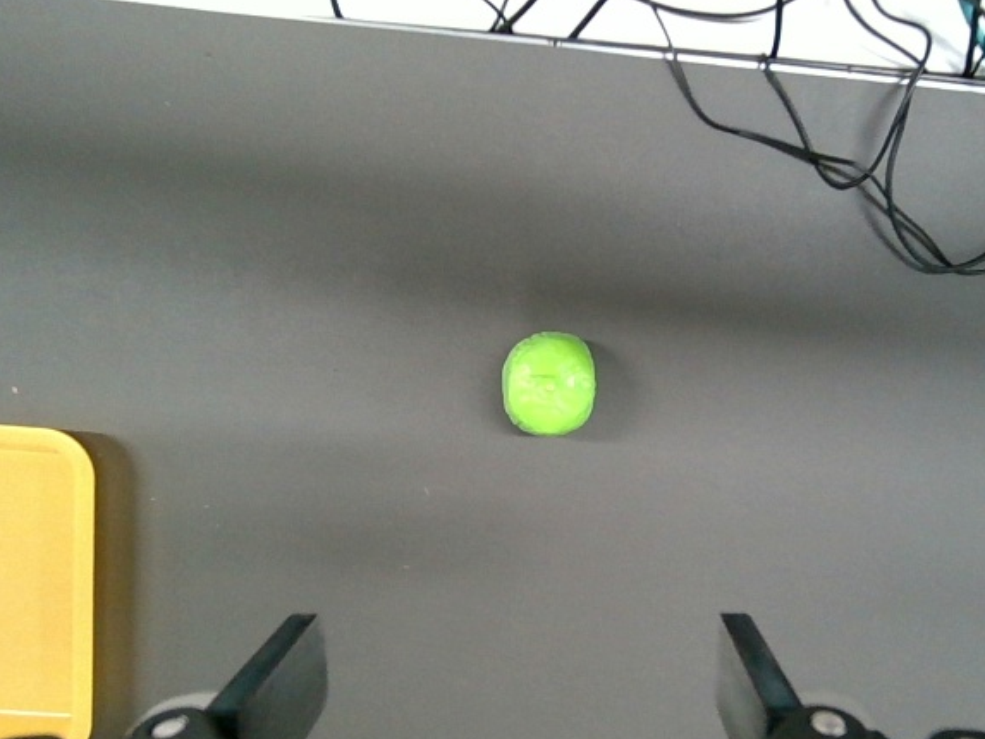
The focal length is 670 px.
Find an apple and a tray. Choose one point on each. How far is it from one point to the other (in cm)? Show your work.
Apple: pixel (547, 385), depth: about 43.6 cm
Tray: pixel (40, 571), depth: about 52.5 cm
Difference across the image: about 43.0 cm
Depth difference = 52.5 - 43.6 = 8.9 cm
Distance = sqrt(difference across the image^2 + depth difference^2) = sqrt(43.0^2 + 8.9^2) = 43.9 cm
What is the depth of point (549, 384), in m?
0.436
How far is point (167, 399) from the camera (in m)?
0.514
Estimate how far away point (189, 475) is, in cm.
52.0
